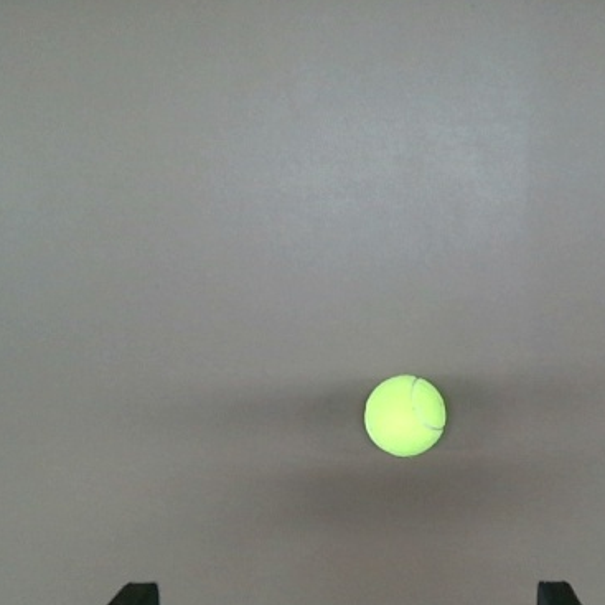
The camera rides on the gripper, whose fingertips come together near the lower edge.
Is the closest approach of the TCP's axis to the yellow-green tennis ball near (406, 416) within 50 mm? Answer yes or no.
Yes.
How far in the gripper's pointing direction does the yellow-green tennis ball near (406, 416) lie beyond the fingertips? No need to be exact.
33 cm.
